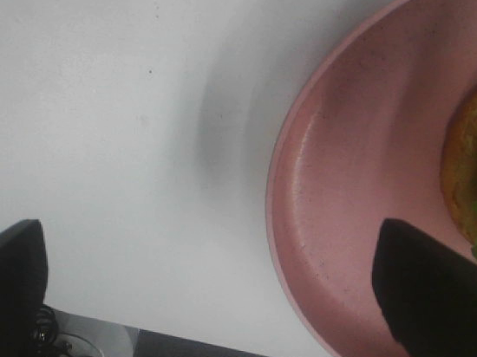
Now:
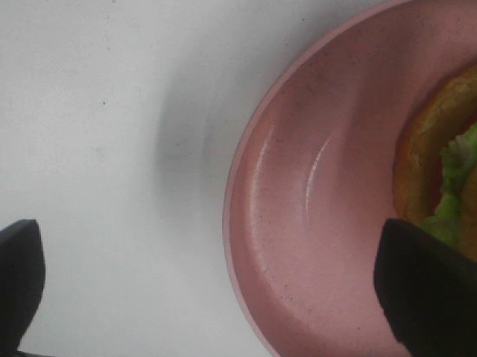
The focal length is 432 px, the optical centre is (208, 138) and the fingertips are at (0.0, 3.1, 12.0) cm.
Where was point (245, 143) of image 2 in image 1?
[293, 116]
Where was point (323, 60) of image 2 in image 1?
[378, 34]
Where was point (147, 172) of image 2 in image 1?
[189, 143]
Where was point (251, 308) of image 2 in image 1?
[289, 282]
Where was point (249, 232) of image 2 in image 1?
[290, 208]
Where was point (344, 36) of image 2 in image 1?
[403, 9]
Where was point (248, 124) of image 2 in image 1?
[297, 97]
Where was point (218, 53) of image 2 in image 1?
[267, 23]
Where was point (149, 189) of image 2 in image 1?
[191, 160]
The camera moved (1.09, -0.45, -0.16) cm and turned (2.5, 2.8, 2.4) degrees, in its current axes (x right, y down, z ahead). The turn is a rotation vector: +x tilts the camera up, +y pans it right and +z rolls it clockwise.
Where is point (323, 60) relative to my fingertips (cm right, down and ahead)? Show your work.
Match in image 1: (378, 34)
Lens distortion: small
With the camera's turn undone = (378, 34) rotated by (-2.5, -2.8, -2.4) degrees = (349, 49)
Parallax in x = 349 - 323 = 26 px
Pixels from centre = 349 - 208 = 141 px
Depth = (focal length * move right - pixels from centre * move ahead) / parallax = (432 * 1.09 - 141 * (-0.16)) / 26 = (470.88 - (-22.56)) / 26 = 493.44 / 26 = 19.0 cm
Right of the camera = (x - centre x) * depth / focal length = (323 - 208) * 19.0 / 432 = 5.1 cm
Down from the camera = (y - centre y) * depth / focal length = (60 - 138) * 19.0 / 432 = -3.4 cm
From the fingertips = (right, down, depth) - fingertips = (5.1, -3.4, 19.0) - (0.0, 3.1, 12.0) = (5.1, -6.5, 7.0) cm
Is that point where the fingertips would close? no
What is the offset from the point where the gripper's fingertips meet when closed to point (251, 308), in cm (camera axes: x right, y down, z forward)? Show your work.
Match in image 1: (289, 282)
Lens distortion: small
With the camera's turn undone = (289, 282) rotated by (-2.5, -2.8, -2.4) degrees = (275, 299)
Parallax in x = 275 - 251 = 24 px
Pixels from centre = 275 - 208 = 67 px
Depth = (focal length * move right - pixels from centre * move ahead) / parallax = (432 * 1.09 - 67 * (-0.16)) / 24 = (470.88 - (-10.72)) / 24 = 481.6 / 24 = 20.1 cm
Right of the camera = (x - centre x) * depth / focal length = (251 - 208) * 20.1 / 432 = 2.0 cm
Down from the camera = (y - centre y) * depth / focal length = (308 - 138) * 20.1 / 432 = 7.9 cm
From the fingertips = (right, down, depth) - fingertips = (2.0, 7.9, 20.1) - (0.0, 3.1, 12.0) = (2.0, 4.8, 8.1) cm
Is that point where the fingertips would close? no
